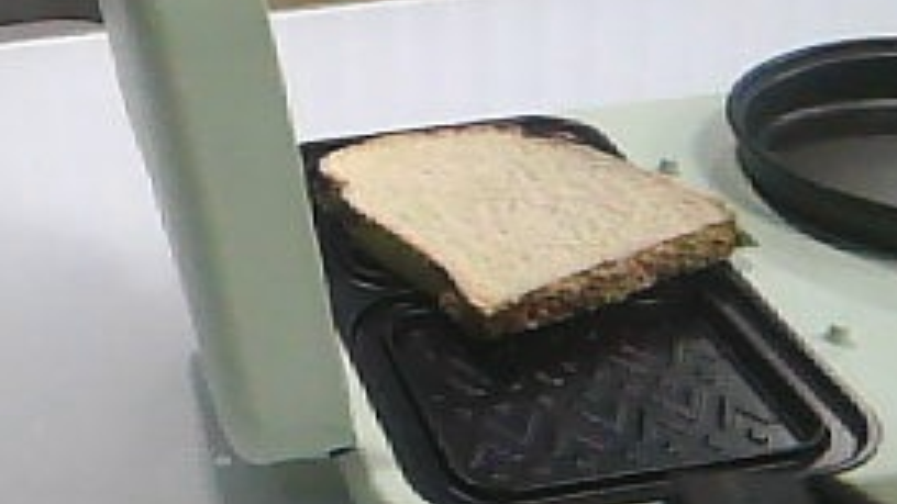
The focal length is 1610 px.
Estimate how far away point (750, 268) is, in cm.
53.9
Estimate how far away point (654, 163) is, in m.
0.61
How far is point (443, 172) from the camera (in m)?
0.59
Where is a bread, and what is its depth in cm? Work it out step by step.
Pixel: (522, 225)
Edge pixels: (351, 230), (733, 230)
Size in the image = 733 - 351 = 382 px
True size ≈ 12.7 cm
Distance from the camera = focal length × true size / size in the image = 1610 × 12.7 / 382 = 53.5 cm
